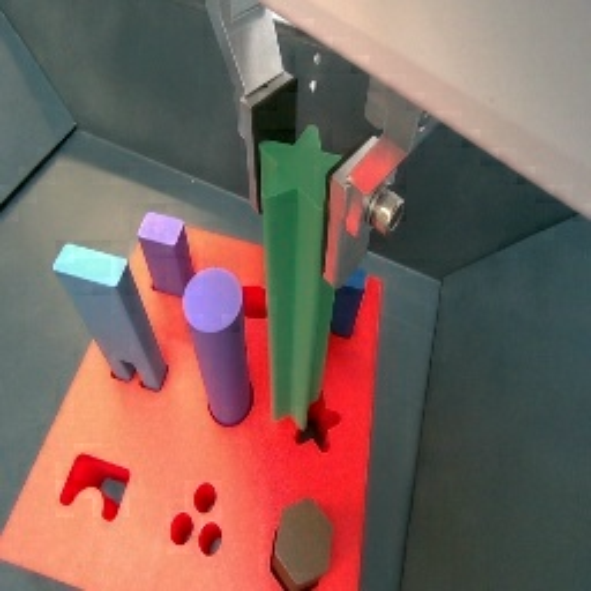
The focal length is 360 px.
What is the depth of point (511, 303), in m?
0.317
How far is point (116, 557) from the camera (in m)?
0.229
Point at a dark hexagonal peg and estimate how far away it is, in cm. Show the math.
Pixel: (301, 545)
Endpoints: (276, 541), (331, 549)
Size in pixels = √((331 − 276)² + (549 − 541)²) = 56 px
Real size ≈ 3.0 cm
Distance from the camera = focal length × real size / size in pixels = 360 × 3.0 / 56 = 19.3 cm
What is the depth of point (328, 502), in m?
0.250
